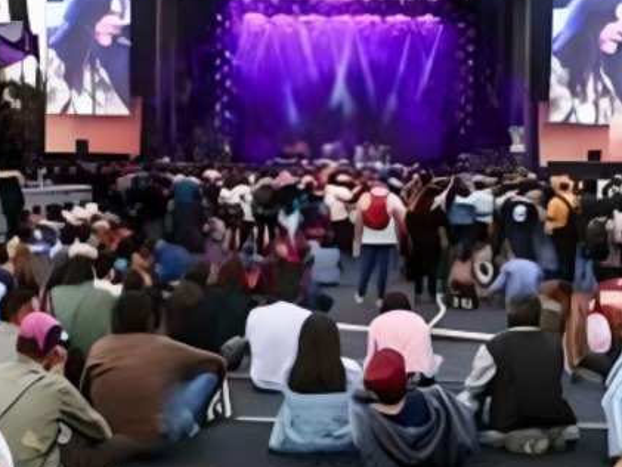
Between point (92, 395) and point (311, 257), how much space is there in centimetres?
636

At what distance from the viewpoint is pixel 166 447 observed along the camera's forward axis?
8161 millimetres

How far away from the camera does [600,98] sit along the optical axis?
3298cm

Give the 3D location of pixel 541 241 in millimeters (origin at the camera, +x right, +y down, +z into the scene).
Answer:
(2421, 85, 15670)

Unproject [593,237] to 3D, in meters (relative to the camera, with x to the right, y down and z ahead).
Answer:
(2.92, 0.04, 15.42)

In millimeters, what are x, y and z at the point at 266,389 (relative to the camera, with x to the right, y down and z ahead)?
(-295, 1038, 9961)

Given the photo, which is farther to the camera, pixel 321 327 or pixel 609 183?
pixel 609 183

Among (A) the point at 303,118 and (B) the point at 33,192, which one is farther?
(A) the point at 303,118

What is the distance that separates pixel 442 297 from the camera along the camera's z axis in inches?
617

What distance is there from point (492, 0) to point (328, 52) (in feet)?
13.4

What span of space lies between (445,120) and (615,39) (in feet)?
15.2

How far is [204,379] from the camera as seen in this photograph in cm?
816

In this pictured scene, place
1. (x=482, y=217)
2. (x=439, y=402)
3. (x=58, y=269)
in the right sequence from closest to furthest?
(x=439, y=402) < (x=58, y=269) < (x=482, y=217)

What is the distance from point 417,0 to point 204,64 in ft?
17.2

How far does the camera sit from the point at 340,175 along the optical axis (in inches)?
846

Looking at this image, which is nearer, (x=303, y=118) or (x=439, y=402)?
(x=439, y=402)

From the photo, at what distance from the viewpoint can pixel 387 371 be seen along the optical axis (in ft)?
24.2

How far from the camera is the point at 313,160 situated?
32.8m

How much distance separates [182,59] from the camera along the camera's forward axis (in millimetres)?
35264

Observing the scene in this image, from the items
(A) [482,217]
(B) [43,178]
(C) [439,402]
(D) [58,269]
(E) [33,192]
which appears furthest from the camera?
(B) [43,178]

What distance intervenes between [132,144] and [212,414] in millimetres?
25740

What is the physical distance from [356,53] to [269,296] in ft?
78.0

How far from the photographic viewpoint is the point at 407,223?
15336 millimetres
